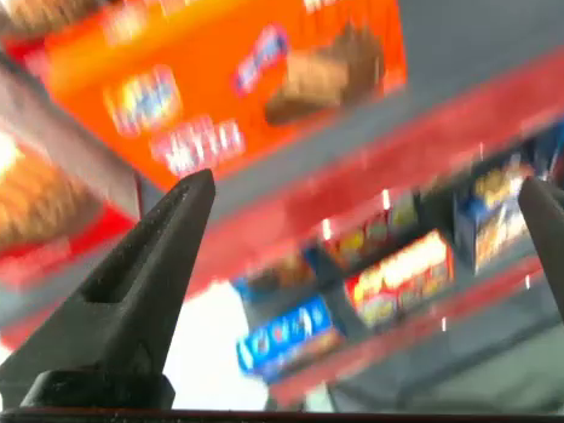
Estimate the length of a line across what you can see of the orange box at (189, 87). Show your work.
Actual size ≈ 20.7 cm
Endpoints: (49, 87), (396, 87)
Apparent size = 396 − 49 = 347 px
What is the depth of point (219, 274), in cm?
29.7
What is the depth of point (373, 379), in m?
1.065
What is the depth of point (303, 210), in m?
0.282
